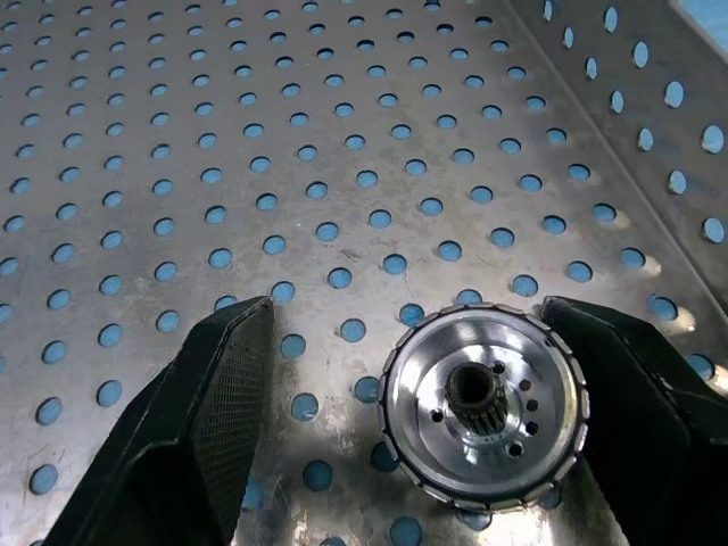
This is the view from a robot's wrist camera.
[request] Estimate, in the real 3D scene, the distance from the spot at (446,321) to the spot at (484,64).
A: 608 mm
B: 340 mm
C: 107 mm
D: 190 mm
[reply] C
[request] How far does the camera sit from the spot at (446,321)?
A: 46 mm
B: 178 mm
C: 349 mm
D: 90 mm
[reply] D
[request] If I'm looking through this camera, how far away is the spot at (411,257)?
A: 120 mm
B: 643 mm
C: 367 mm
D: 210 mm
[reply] A
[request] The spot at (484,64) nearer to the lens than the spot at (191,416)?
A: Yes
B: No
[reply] B
